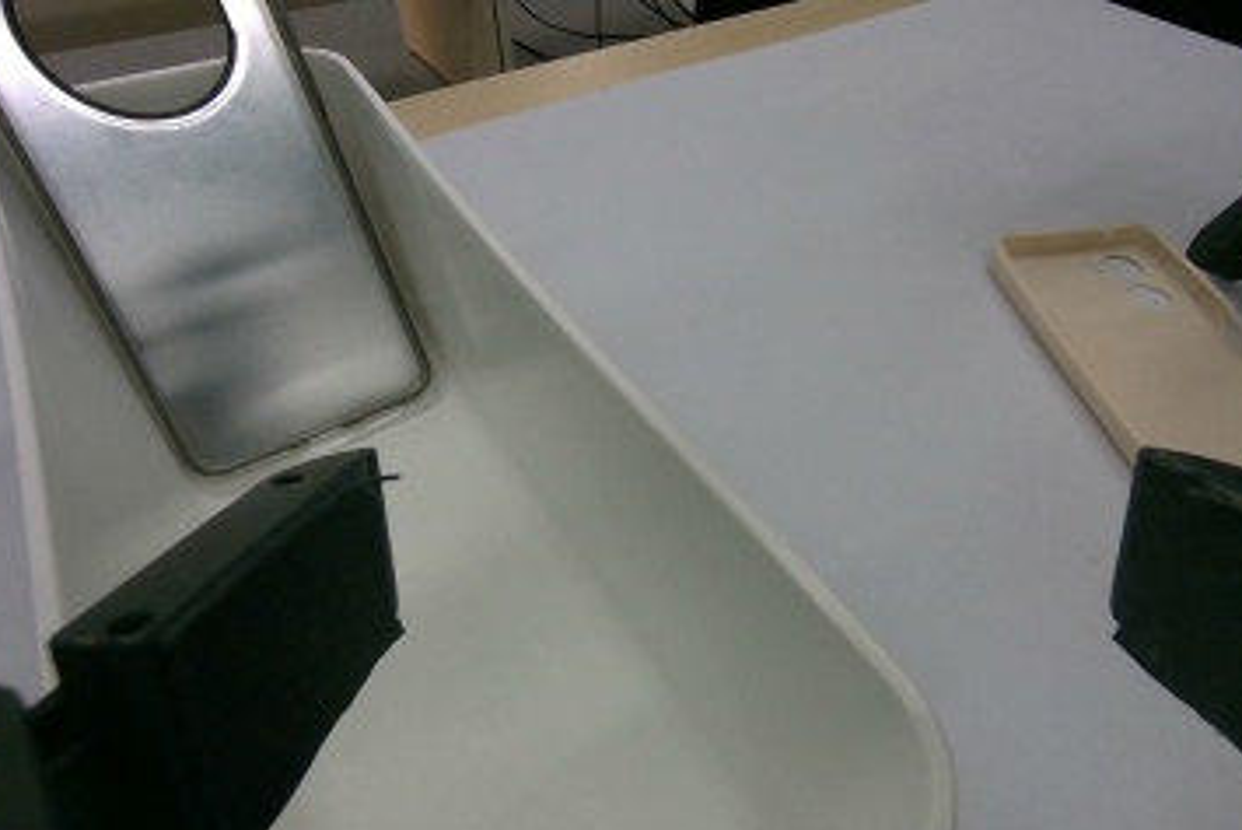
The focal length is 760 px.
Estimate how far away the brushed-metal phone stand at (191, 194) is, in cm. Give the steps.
True span ≈ 7.9 cm
Edge pixels: (79, 256), (324, 121)
Span in the image = sqrt((324 - 79)^2 + (256 - 121)^2) = 280 px
Depth = focal length * true span / span in the image = 760 * 7.9 / 280 = 21.4 cm
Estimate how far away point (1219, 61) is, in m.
0.501
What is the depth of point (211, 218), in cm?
22.5
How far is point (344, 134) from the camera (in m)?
0.246
